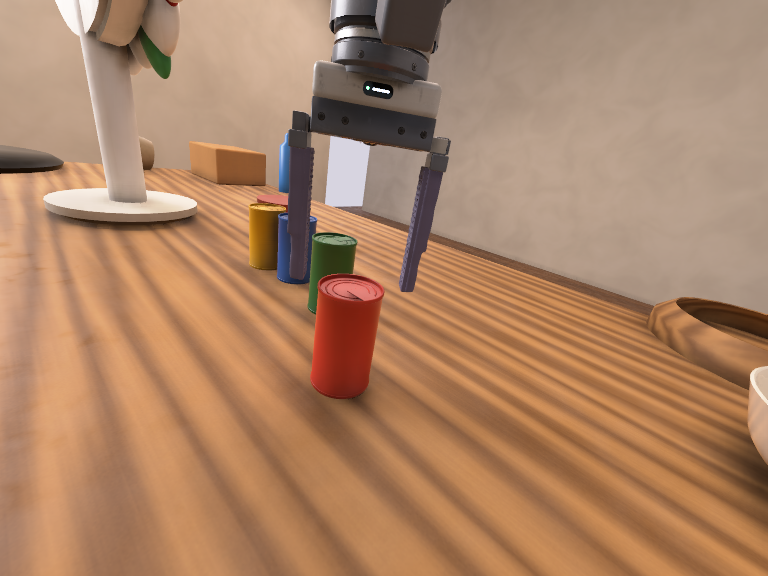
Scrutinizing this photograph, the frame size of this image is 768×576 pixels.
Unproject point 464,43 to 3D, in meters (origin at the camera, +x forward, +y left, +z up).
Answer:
(3.909, -1.002, 3.044)

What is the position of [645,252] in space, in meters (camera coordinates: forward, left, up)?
(3.173, -2.642, 0.359)

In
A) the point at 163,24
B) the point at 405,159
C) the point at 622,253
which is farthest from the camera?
the point at 405,159

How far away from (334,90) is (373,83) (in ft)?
0.080

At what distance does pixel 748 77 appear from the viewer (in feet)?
8.315

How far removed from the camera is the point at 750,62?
2.513m

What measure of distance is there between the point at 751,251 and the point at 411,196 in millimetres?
3665

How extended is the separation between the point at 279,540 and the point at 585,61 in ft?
14.440

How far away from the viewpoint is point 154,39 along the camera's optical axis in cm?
51.8

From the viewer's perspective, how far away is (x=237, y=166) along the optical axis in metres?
1.223

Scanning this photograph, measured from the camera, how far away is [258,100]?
283.1 centimetres

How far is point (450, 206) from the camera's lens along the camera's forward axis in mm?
4476

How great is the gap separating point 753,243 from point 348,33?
4.066m

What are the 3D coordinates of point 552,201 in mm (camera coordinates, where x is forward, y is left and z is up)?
(3624, -1945, 998)

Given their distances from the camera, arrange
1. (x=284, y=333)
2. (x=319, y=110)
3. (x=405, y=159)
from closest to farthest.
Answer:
(x=319, y=110) < (x=284, y=333) < (x=405, y=159)

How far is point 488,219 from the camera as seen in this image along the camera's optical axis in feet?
13.631

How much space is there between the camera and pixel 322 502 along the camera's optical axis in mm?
200

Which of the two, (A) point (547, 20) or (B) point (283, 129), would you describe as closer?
(B) point (283, 129)

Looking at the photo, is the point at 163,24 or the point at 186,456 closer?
the point at 186,456

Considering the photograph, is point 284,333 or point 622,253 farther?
point 622,253

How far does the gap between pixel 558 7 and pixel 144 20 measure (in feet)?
14.022

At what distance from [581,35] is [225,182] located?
3.888 meters

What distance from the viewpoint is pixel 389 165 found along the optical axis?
5.029 metres
